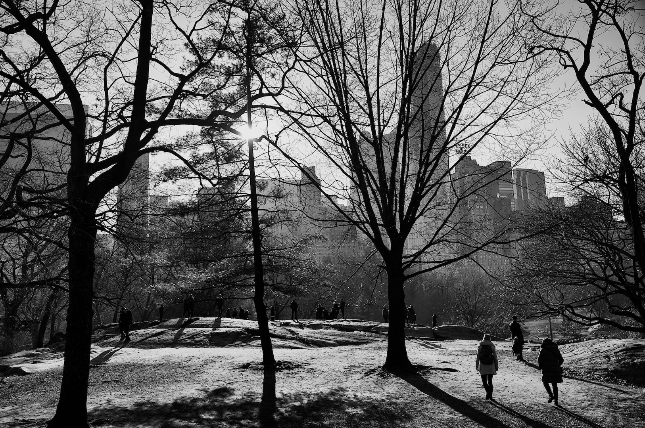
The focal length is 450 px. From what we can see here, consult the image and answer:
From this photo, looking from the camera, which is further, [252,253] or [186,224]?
[252,253]

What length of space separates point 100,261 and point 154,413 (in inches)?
351

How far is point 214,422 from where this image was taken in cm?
793

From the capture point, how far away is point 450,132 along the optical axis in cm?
1177

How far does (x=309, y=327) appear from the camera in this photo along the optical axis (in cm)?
2547

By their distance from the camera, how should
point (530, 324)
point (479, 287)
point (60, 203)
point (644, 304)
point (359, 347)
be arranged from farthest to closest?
point (530, 324) → point (479, 287) → point (359, 347) → point (644, 304) → point (60, 203)

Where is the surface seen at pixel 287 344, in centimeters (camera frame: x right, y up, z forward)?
(-154, -581, 1983)

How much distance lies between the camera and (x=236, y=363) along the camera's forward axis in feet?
47.6

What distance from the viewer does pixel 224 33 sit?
26.2 ft

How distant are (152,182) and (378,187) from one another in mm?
6036

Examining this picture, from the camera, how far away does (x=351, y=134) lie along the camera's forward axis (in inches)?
410

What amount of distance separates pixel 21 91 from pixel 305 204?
6664 mm

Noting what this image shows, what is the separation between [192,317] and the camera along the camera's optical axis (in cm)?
2777

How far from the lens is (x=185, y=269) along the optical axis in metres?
12.1

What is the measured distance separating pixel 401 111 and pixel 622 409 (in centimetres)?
775

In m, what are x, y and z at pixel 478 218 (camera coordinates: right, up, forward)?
(4.54, -0.13, 12.95)

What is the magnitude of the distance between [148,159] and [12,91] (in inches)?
179

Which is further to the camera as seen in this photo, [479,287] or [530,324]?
[530,324]

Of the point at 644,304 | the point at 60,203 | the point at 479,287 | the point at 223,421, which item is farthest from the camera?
the point at 479,287

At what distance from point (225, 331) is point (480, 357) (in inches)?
579

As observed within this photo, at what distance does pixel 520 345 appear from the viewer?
1556 cm

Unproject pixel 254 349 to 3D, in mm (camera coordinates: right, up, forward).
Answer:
(-2843, -5678, 18656)

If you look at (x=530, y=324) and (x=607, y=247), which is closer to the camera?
(x=607, y=247)
